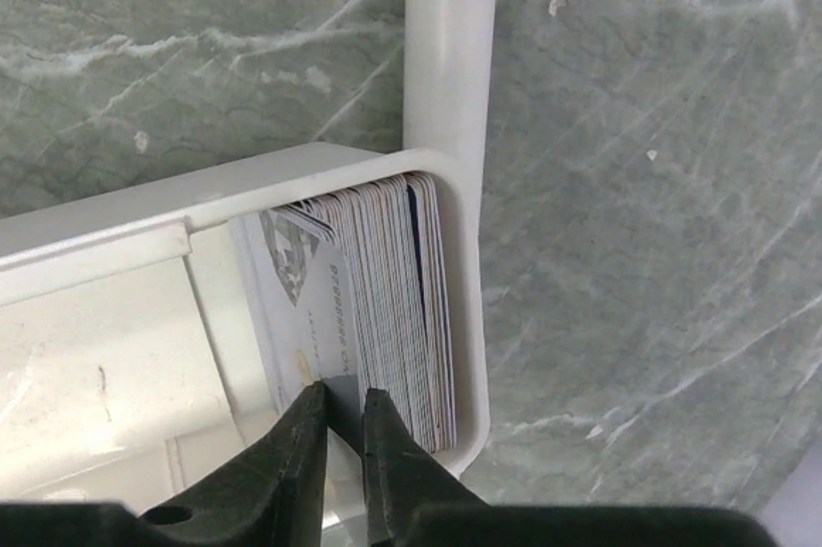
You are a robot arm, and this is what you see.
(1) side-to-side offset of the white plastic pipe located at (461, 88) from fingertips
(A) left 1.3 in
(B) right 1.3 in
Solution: B
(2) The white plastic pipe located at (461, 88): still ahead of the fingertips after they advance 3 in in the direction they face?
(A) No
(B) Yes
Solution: B
